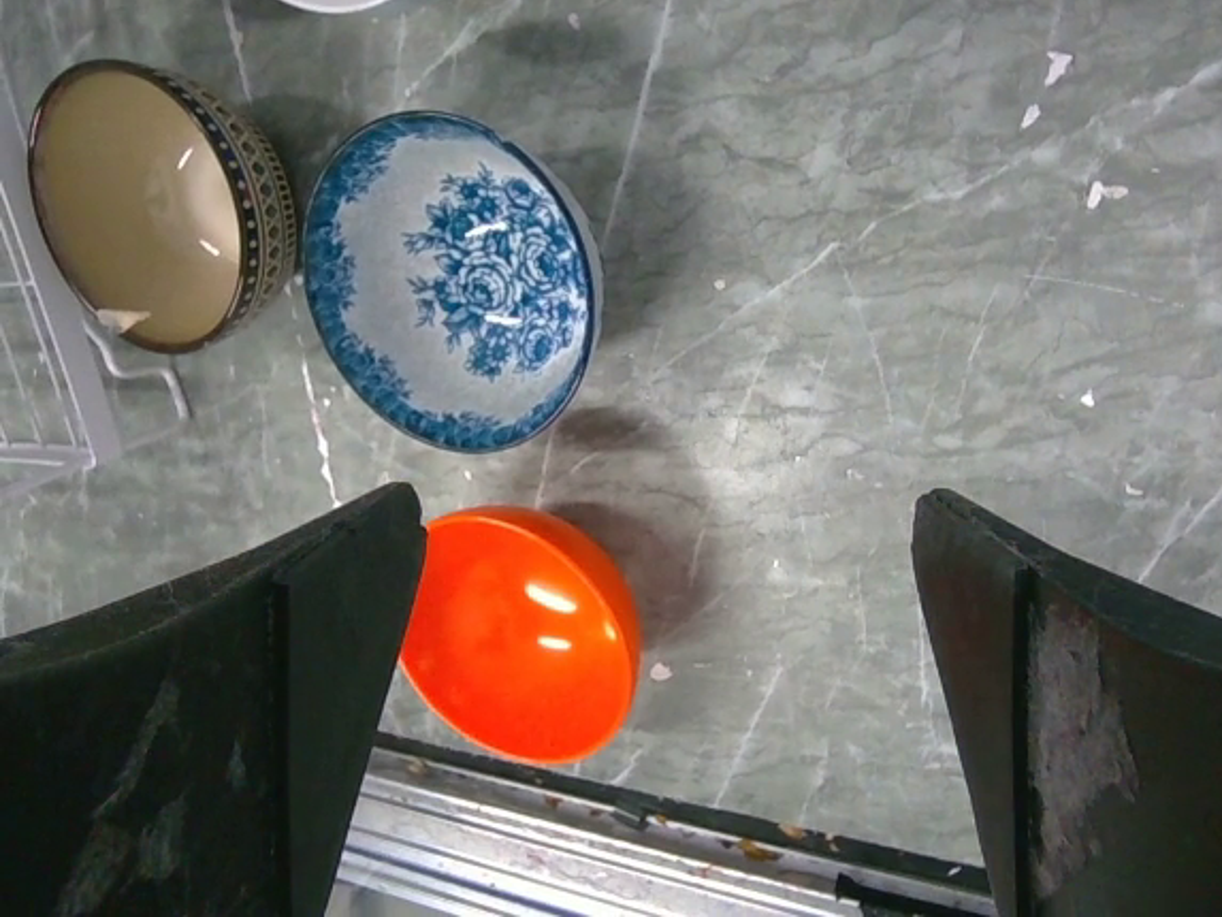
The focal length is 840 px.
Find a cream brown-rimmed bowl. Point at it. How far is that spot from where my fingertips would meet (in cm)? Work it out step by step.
Where the fingertips would meet: pixel (681, 494), depth ≈ 14.9 cm
Cream brown-rimmed bowl: pixel (163, 203), depth ≈ 36.6 cm
Forward = object depth − fingertip depth = 36.6 − 14.9 = 21.7 cm
Right of the fingertips ≈ -23.3 cm
Down from the fingertips ≈ -10.3 cm
Total distance = √(forward² + right² + down²) = √(21.7² + (-23.3)² + (-10.3)²) = 33.5 cm
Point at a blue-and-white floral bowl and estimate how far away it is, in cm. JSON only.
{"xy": [453, 267], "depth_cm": 33.7}
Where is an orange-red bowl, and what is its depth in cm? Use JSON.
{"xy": [523, 628], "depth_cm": 37.2}
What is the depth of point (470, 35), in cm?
31.7
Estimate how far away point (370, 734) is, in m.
0.12
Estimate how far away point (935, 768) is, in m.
0.35
